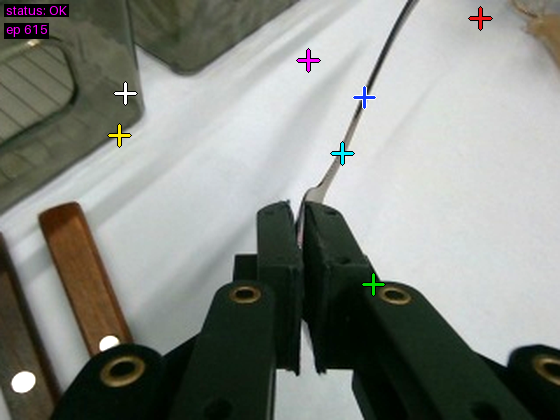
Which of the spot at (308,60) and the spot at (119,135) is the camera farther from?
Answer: Probably the spot at (308,60).
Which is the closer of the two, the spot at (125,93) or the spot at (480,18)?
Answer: Pretty sure it's the spot at (125,93).
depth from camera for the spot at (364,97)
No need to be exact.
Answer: Around 23 cm.
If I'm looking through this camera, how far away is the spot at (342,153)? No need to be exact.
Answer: The depth is 20 cm.
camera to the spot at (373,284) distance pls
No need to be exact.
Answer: It's about 8 cm away.
